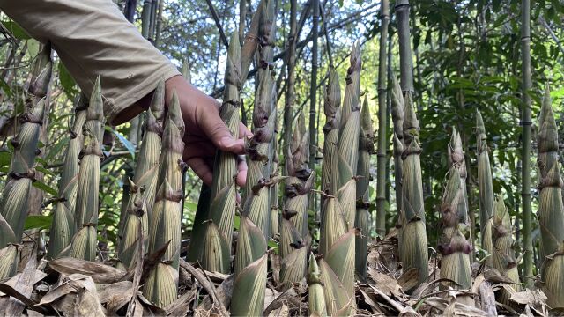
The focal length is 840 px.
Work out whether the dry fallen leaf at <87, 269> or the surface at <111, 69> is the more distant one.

the surface at <111, 69>

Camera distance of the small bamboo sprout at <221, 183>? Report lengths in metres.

roughly 1.000 m

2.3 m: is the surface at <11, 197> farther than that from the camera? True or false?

false

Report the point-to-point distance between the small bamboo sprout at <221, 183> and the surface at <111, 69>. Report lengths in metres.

roughly 0.263 m

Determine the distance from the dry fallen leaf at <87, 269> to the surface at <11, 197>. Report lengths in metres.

roughly 0.126 m

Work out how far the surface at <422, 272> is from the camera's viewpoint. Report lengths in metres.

roughly 1.047 m

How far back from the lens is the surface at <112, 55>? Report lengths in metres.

roughly 1.135 m

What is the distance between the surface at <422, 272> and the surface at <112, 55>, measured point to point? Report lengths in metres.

roughly 0.500 m

